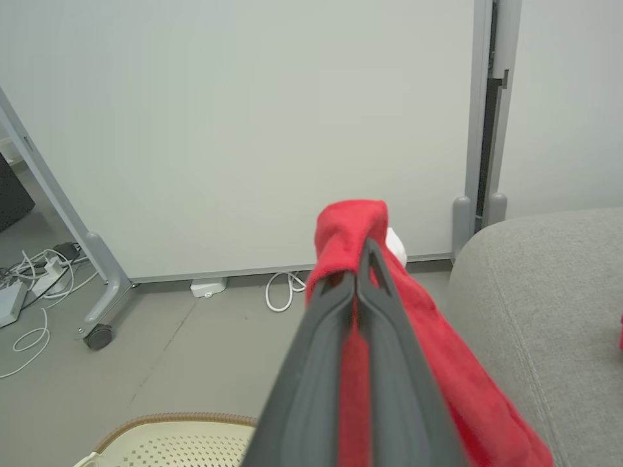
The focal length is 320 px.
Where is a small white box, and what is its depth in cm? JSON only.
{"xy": [206, 287], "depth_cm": 91.4}
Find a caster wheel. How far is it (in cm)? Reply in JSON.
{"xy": [99, 338], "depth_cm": 79.2}
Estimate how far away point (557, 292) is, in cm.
31.7
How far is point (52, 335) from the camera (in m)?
0.863
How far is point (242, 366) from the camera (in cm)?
70.8
